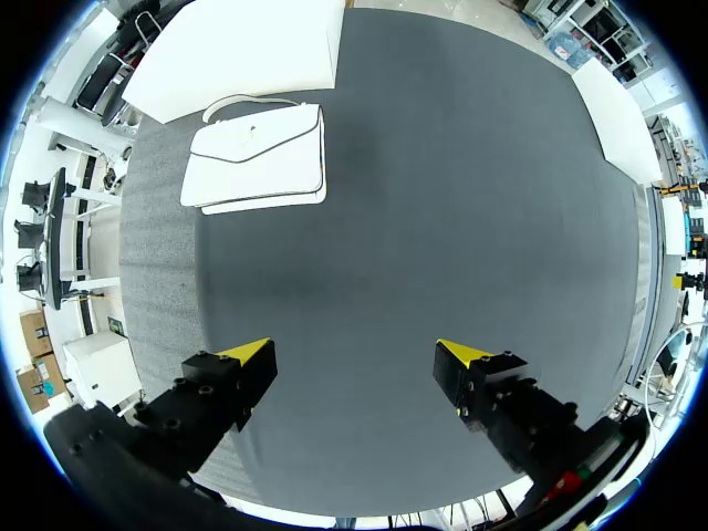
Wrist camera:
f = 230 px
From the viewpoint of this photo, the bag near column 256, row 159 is 25.0 cm away.
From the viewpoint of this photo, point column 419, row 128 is 31.1 cm away.
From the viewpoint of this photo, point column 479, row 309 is 31.9 cm away.
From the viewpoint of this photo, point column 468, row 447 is 33.0 cm away.
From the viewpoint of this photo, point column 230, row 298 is 32.3 cm away.
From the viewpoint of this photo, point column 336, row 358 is 32.5 cm away.
